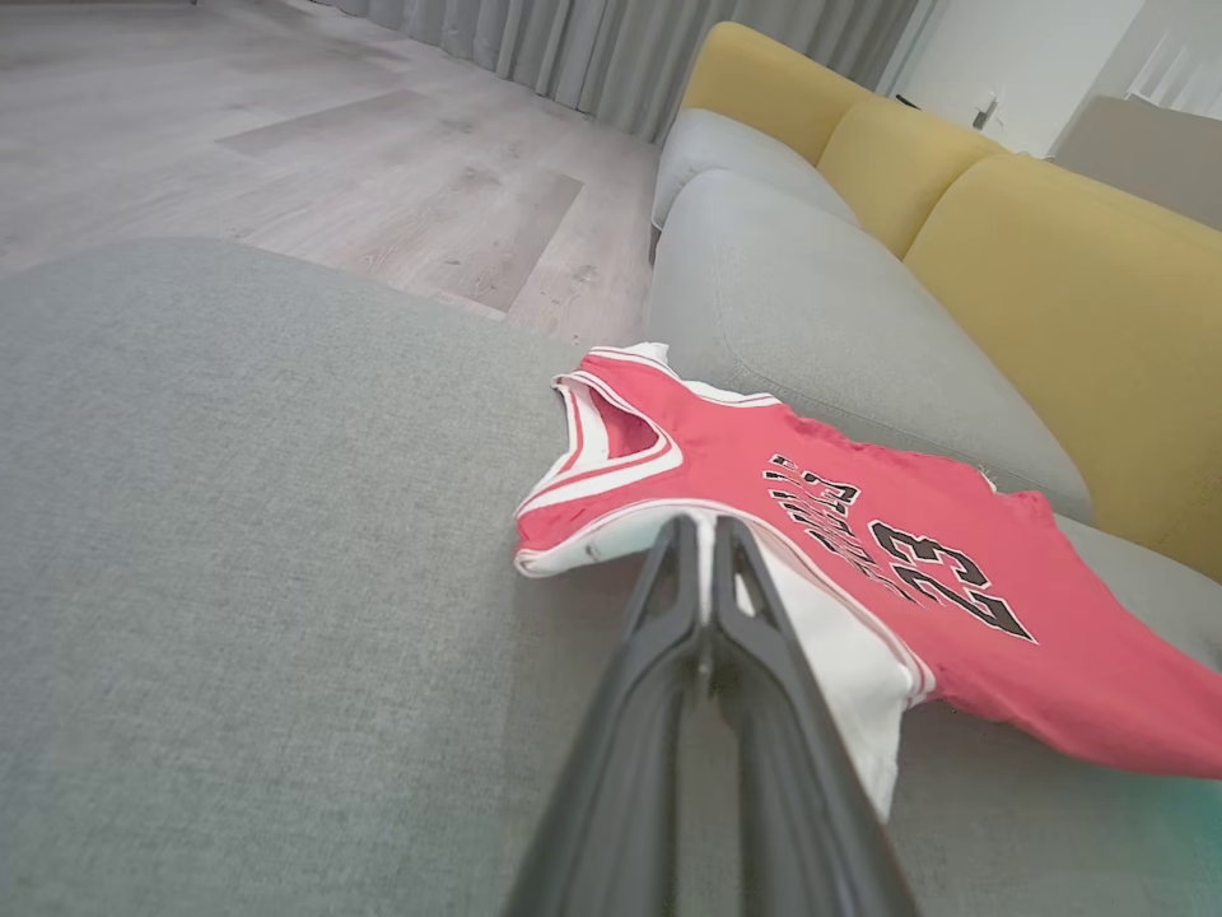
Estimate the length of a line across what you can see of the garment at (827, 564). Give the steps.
Real size ≈ 35.2 cm
Opposite edges: (557, 383), (1133, 770)
Size in pixels = √((1133 - 557)² + (770 - 383)²) = 694 px
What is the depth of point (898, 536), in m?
0.388
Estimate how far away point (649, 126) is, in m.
3.340
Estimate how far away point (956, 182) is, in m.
1.547
